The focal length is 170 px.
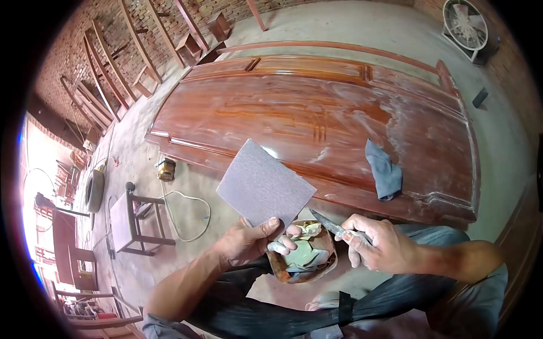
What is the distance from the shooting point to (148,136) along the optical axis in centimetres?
79.2

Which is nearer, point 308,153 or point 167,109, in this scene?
point 308,153

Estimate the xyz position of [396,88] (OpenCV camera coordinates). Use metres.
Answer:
(0.475, -0.368, 0.571)

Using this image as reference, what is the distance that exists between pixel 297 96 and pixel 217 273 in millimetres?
623

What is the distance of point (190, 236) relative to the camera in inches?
31.26

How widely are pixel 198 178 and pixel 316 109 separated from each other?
0.701 meters

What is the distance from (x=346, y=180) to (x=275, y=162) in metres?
0.314

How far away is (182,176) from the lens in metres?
0.932

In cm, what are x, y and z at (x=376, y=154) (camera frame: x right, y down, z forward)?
(26.9, -5.5, 46.3)

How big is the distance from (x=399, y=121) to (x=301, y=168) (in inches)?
15.87

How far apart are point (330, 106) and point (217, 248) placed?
1.846 ft

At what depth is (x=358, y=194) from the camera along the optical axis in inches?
19.35

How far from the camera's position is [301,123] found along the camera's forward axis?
1.913 feet

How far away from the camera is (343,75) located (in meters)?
0.646

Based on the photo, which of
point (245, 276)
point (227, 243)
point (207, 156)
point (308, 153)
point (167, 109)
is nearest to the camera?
point (227, 243)

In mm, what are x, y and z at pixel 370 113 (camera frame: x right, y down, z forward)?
(307, -218, 548)

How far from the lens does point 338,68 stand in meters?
0.666

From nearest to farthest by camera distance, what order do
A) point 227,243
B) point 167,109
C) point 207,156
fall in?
point 227,243, point 207,156, point 167,109

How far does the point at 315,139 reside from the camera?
560 millimetres

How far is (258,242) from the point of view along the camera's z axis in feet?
0.956

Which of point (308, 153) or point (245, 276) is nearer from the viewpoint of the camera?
point (245, 276)

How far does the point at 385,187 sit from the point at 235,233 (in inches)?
16.40

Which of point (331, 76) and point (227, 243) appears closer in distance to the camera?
point (227, 243)
